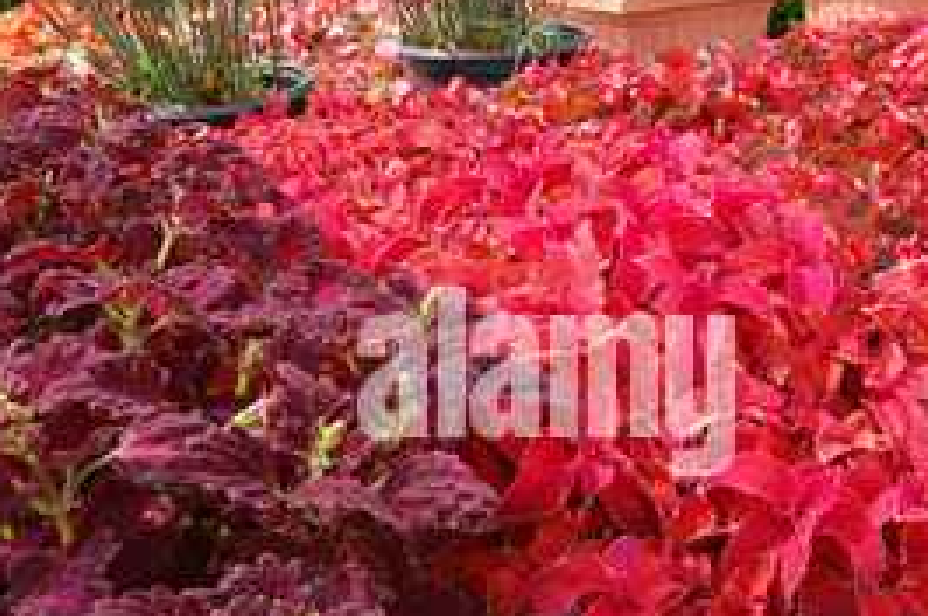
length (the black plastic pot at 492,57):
0.7 ft
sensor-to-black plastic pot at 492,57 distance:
7.0 ft
